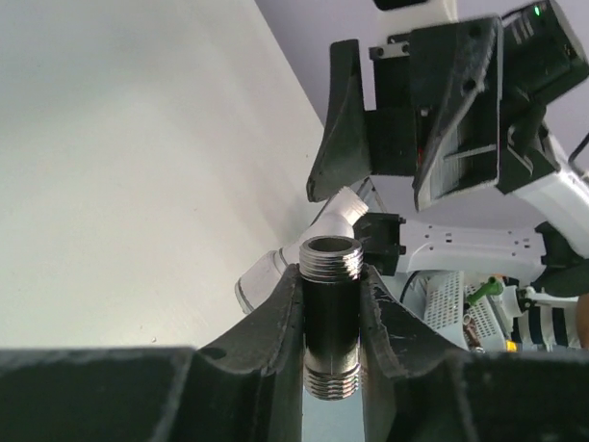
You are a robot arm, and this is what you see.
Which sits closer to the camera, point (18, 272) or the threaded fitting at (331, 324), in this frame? the threaded fitting at (331, 324)
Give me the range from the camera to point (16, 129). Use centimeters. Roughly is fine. 37 cm
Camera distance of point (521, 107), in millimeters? 324 mm
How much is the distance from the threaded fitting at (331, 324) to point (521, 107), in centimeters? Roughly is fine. 32 cm
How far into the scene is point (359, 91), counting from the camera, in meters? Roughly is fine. 0.30 m
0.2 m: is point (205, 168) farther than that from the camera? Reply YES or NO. YES
